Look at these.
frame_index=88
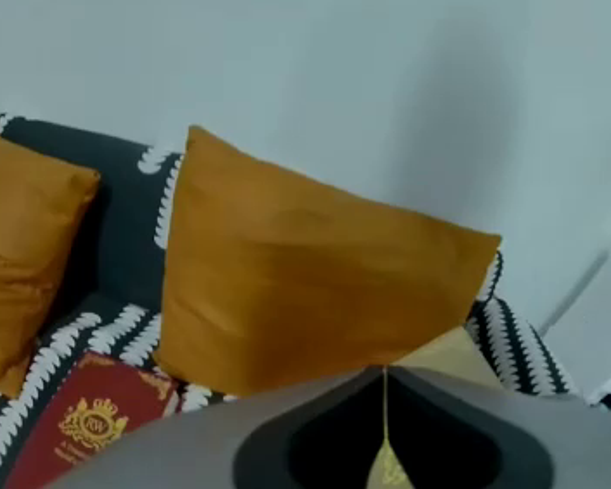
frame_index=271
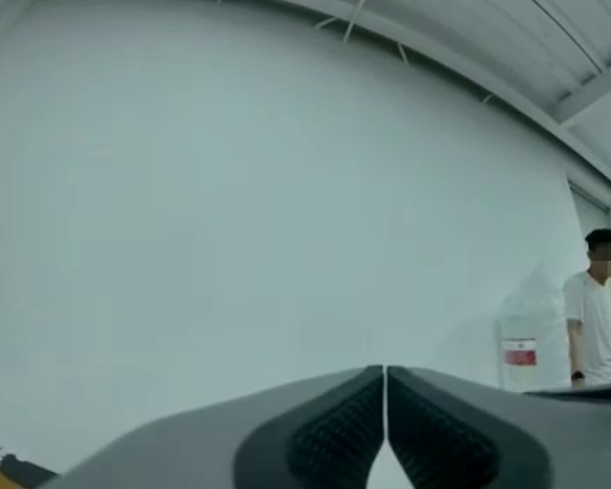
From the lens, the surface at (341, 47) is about 118.4 centimeters away.
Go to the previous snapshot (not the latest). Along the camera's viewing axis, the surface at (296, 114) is 43.3 centimeters out.
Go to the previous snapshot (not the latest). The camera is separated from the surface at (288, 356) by 35.8 centimeters.
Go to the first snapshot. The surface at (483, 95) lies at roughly 36.6 centimeters from the camera.
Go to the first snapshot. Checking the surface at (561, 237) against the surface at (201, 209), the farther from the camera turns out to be the surface at (561, 237).
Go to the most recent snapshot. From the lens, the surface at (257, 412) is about 7.3 centimeters away.
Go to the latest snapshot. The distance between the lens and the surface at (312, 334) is 77.9 centimeters.
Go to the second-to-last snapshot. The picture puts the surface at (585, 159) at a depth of 37.8 centimeters.
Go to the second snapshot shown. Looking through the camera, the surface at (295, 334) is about 76.9 centimeters away.
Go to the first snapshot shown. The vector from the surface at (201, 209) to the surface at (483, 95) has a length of 50.4 centimeters.
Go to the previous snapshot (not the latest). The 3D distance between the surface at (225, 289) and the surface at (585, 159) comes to 81.1 centimeters.
